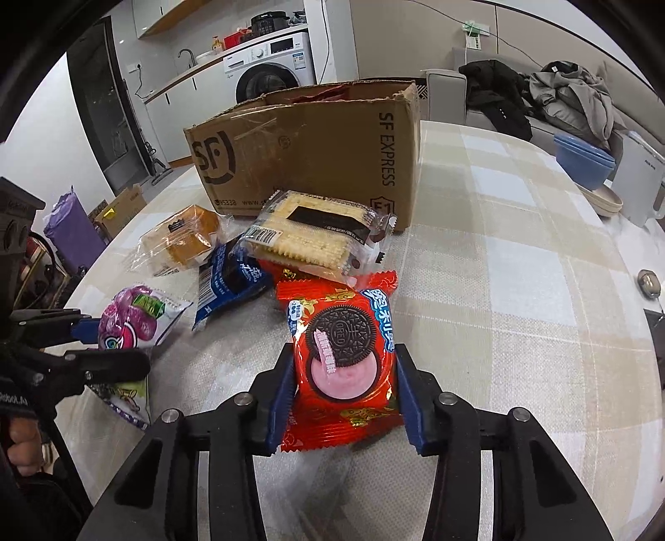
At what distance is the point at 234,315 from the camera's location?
16.3 cm

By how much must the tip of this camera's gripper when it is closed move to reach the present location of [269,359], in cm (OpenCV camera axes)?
(-4.4, 0.6, 1.1)

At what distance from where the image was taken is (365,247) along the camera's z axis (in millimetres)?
135

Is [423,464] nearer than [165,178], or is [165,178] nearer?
[423,464]

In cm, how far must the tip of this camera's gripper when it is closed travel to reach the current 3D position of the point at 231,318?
8.5

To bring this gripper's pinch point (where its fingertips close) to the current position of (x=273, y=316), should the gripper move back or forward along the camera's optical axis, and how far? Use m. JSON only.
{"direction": "forward", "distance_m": 0.030}

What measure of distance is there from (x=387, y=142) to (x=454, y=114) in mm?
1190

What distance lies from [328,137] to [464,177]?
0.185m

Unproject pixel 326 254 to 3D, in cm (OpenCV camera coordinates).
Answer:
(-0.8, -1.6, 12.7)

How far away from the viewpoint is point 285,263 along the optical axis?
13.4 centimetres

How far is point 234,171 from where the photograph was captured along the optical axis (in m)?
0.188

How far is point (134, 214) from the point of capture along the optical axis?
1063 mm

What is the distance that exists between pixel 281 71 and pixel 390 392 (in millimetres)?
1738

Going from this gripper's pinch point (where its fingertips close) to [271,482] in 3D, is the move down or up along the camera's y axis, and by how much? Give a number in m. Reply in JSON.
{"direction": "down", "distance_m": 0.061}

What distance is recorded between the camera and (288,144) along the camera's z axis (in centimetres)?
15.6

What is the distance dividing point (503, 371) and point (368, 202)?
0.470 ft

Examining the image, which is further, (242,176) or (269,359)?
(242,176)

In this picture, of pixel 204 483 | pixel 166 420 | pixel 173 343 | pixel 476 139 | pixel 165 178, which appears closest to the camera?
pixel 166 420

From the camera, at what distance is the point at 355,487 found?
0.092 m

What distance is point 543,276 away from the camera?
0.152 m

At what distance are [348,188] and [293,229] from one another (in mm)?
59

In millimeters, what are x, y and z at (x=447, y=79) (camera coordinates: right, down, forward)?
(476, -943, 802)

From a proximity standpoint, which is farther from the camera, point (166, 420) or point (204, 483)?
point (204, 483)

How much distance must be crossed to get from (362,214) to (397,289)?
0.174 ft

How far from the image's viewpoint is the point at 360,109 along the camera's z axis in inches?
4.90

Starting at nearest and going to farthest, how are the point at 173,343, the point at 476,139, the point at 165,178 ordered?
the point at 173,343 → the point at 476,139 → the point at 165,178

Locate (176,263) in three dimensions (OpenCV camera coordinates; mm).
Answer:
(-92, -13, 119)
